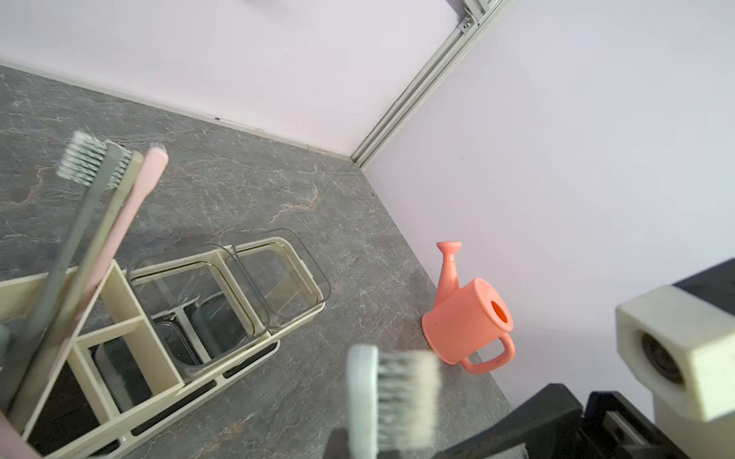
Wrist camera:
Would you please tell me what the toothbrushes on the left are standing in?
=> The toothbrushes are standing in a cream-coloured holder with compartments.
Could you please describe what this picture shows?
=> A robot gripper is near a blurry brush head above a grey marbled surface, with a cream toothbrush holder on the left and a coral watering can on the right.
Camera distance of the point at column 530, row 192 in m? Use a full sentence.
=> The point at column 530, row 192 has a depth from the camera of 0.709 metres.
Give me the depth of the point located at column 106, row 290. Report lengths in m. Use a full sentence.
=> From the viewpoint of this photo, the point located at column 106, row 290 is 0.188 metres away.
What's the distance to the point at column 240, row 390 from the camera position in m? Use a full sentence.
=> The z-distance from the camera to the point at column 240, row 390 is 0.308 metres.
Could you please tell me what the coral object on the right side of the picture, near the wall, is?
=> A small watering can.
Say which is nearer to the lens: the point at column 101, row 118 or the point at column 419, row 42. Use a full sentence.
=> In this photo, of the point at column 101, row 118 and the point at column 419, row 42, the one closer to the camera is the point at column 101, row 118.
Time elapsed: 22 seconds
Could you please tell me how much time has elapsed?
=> 22 seconds
